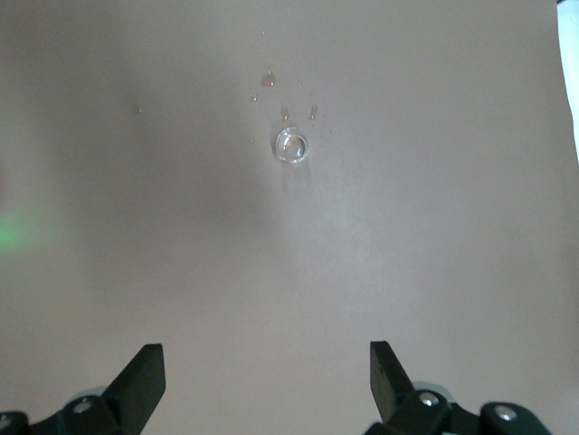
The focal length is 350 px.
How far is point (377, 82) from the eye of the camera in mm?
559

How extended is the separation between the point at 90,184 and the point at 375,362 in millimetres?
592

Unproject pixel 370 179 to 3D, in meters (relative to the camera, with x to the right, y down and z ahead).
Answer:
(0.130, -0.065, 0.578)

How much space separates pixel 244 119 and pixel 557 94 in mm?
506

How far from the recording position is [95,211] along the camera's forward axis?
591mm

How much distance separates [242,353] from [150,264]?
224 mm

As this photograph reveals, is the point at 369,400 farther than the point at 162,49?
Yes

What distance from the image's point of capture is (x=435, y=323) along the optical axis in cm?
60.6

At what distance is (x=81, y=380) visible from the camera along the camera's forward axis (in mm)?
625

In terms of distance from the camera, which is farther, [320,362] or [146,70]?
[320,362]

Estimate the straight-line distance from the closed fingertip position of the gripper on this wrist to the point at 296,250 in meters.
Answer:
0.43

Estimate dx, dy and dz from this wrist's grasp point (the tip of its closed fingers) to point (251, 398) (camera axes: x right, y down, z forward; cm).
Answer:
(-6.0, 26.1, 46.1)

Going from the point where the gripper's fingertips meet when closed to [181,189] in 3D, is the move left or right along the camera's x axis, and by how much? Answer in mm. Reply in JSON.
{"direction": "left", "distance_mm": 173}

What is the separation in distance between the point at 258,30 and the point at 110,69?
0.813ft

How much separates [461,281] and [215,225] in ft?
1.41

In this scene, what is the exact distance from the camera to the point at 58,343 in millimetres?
618

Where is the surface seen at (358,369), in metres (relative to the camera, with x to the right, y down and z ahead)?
(0.119, 0.265, 0.616)

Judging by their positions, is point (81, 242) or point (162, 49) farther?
point (81, 242)

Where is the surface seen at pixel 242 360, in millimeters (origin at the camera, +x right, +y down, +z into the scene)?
(-87, 249, 616)

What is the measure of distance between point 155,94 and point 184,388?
51.0 cm

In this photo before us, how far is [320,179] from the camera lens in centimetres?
57.9

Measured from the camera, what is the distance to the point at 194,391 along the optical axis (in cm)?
62.4

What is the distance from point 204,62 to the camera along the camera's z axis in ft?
1.84

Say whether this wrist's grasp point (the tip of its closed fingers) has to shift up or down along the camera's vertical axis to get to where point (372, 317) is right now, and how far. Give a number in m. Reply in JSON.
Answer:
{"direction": "down", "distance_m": 0.111}

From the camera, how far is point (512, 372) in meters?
0.62
